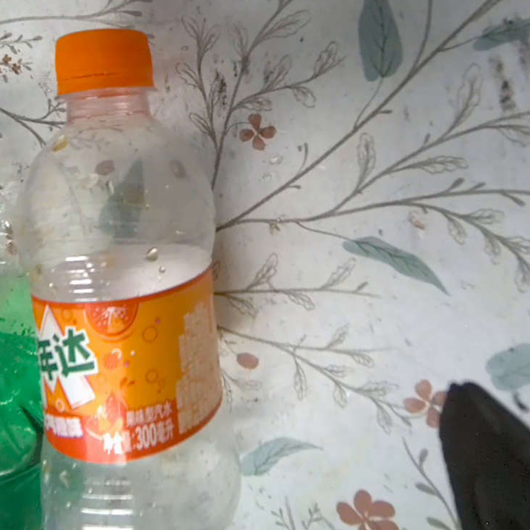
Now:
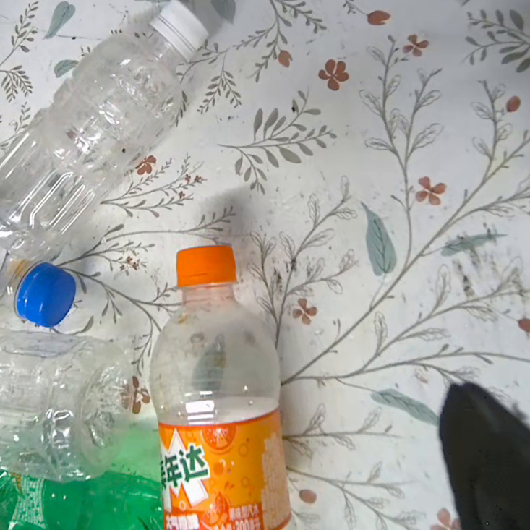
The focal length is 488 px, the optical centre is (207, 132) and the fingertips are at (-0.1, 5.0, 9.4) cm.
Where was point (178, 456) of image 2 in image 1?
[53, 342]
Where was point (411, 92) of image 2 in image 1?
out of view
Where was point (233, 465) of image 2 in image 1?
[133, 355]
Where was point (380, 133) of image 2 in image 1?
out of view
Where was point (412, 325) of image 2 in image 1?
[414, 151]
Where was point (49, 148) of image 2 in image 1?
out of view
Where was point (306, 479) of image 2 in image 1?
[246, 342]
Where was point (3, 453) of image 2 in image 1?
out of view
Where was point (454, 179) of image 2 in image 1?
out of view
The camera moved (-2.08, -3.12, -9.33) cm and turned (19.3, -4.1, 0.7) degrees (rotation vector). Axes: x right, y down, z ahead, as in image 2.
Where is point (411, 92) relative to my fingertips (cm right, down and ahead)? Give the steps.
In image 1: out of view, so can't triangulate
Depth by eye ≈ 26.4 cm
Right of the camera ≈ 11.1 cm
Down from the camera ≈ -2.0 cm
Offset = (right, down, depth) - fingertips = (11.1, -2.0, 26.4) - (-0.1, 5.0, 9.4) = (11.2, -7.0, 17.0) cm
Between the fingers? no
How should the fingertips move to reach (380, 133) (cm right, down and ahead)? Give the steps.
In image 1: out of view, so can't triangulate
Depth by eye ≈ 26.4 cm
Right of the camera = (x - centre x) × depth / focal length = (380 - 207) × 26.4 / 488 = 9.4 cm
Down from the camera = (y - centre y) × depth / focal length = (133 - 132) × 26.4 / 488 = 0.1 cm
Offset = (right, down, depth) - fingertips = (9.4, 0.1, 26.4) - (-0.1, 5.0, 9.4) = (9.5, -4.9, 17.0) cm
Between the fingers? no
